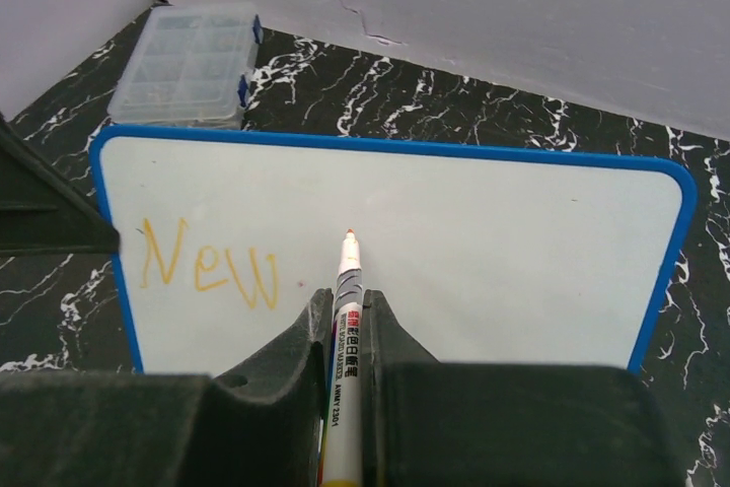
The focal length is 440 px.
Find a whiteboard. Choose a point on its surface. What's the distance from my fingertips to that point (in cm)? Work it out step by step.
Where the fingertips would meet: pixel (349, 300), depth ≈ 14.9 cm
Whiteboard: pixel (522, 240), depth ≈ 22.2 cm
Forward = object depth − fingertip depth = 22.2 − 14.9 = 7.3 cm
Right of the fingertips ≈ 8.3 cm
Down from the fingertips ≈ -2.1 cm
Straight-line distance = √(forward² + right² + down²) = √(7.3² + 8.3² + (-2.1)²) = 11.3 cm
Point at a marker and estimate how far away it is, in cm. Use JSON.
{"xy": [341, 467], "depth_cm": 8.0}
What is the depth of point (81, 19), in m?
0.603
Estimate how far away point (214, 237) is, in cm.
23.7
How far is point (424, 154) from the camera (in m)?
0.209
